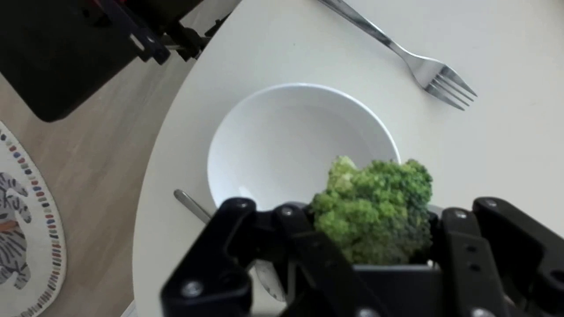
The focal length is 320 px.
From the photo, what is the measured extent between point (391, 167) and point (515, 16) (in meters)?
0.25

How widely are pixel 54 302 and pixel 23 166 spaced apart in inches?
29.87

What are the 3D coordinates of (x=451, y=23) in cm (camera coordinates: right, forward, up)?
(14.9, 28.9, 12.1)

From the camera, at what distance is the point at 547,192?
31.9 cm

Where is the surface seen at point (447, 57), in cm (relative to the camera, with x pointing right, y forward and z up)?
(15.0, 29.8, 9.5)

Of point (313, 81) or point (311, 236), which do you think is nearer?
point (311, 236)

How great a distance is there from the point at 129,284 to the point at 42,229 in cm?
47.7

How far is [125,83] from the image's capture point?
1.21 metres

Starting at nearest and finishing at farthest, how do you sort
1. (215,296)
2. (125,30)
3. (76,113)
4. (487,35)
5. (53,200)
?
(215,296) < (487,35) < (125,30) < (76,113) < (53,200)

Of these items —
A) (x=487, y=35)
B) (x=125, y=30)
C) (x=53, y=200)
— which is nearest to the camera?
(x=487, y=35)

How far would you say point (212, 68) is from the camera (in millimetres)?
340

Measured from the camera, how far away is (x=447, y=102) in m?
0.31

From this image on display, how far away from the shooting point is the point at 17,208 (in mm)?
1488

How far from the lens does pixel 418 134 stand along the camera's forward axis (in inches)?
12.79

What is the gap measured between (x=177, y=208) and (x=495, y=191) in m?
0.36

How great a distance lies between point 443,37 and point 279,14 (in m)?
0.15

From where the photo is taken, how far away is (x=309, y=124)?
12.96 inches

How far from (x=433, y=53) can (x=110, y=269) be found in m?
1.67

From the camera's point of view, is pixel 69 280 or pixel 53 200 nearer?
pixel 53 200

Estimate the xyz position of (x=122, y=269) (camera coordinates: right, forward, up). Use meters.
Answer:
(-0.756, 1.510, -0.514)

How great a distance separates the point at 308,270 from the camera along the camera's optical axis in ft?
0.28

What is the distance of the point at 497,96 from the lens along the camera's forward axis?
0.30 meters

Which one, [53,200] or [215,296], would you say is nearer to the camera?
[215,296]
